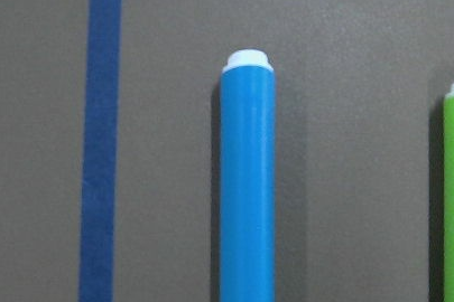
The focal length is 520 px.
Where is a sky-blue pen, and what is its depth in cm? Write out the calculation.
Location: (247, 75)
Endpoints: (221, 256), (272, 256)
Apparent size = 272 - 221 = 51 px
Actual size ≈ 1.4 cm
Distance = focal length · actual size / apparent size = 520 · 1.4 / 51 = 14.3 cm
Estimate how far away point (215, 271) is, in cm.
15.5
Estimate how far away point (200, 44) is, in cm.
16.1
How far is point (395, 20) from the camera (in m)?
0.16
